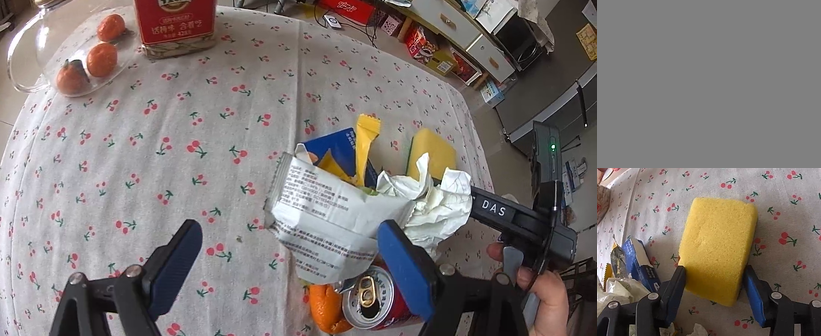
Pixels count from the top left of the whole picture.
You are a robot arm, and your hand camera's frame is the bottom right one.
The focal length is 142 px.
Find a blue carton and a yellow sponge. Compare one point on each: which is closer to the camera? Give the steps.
Blue carton: pixel (640, 262), depth: about 14.8 cm
Yellow sponge: pixel (718, 245), depth: about 11.2 cm
Depths: 11.2 < 14.8
Answer: yellow sponge
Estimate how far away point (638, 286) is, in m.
0.115
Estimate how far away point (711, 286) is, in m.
0.110
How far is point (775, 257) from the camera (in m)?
0.121
